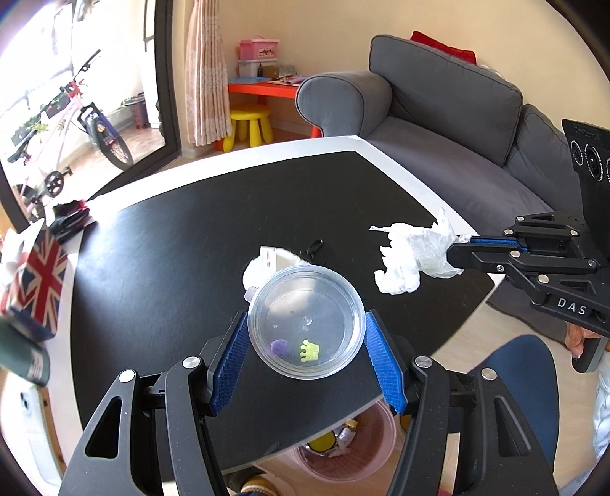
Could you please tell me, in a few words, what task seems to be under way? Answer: Clearing items off a table
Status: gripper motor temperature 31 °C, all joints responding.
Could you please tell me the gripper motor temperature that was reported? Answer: The reported gripper motor temperature is 31 °C.
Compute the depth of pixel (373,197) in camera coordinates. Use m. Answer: approximately 0.411 meters
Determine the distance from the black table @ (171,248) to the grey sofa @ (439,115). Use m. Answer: approximately 1.142 meters
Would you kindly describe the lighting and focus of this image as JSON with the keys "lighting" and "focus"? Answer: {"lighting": "bright", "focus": "mostly sharp"}
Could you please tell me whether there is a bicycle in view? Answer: Yes, a bicycle is visible at the upper left.
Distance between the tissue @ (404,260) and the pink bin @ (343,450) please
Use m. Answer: approximately 0.598 meters
